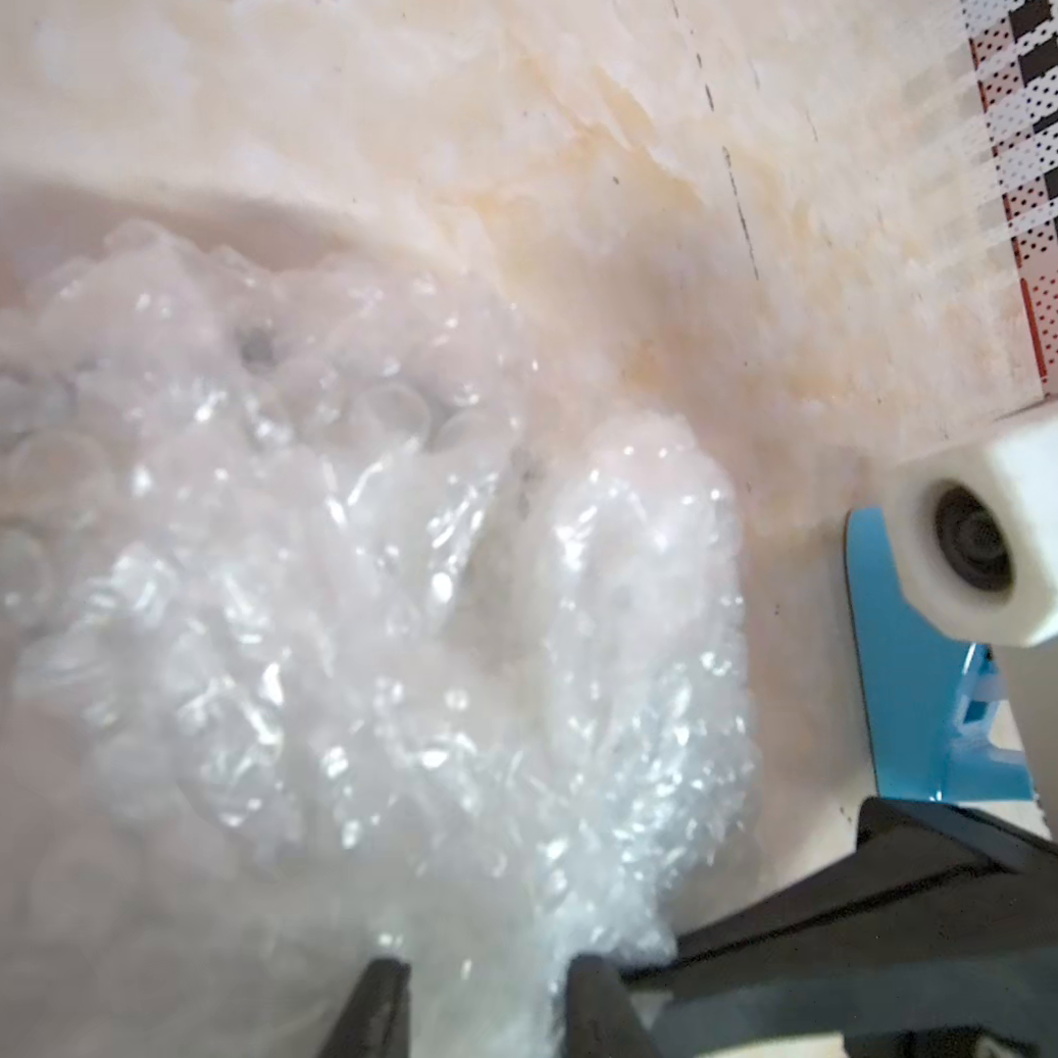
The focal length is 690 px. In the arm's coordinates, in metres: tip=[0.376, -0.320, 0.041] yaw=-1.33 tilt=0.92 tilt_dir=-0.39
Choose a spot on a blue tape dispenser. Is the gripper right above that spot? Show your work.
Blue tape dispenser: at (909, 689)
Going straight down, the gripper lands at: (473, 993)
Gap right in the picture ≈ 0.196 m
Gap up in the picture ≈ 0.054 m
Picture right, in the arm's axes = (cos(yaw), sin(yaw)) = (cos(-1.33), sin(-1.33)) = (0.238, -0.971)
Picture up, in the arm's axes = (-sin(yaw), cos(yaw)) = (0.971, 0.238)
Move = gap right · picture right + gap up · picture up = 0.196 · (0.238, -0.971) + 0.054 · (0.971, 0.238) = (0.099, -0.177) m
Goal = tip + move = (0.376, -0.320) + (0.099, -0.177) = (0.475, -0.497) m
Distance to move = √(0.099² + (-0.177)²) = 0.203 m
Lined up (within 0.02 m)? 0.203 ≥ 0.02, so no
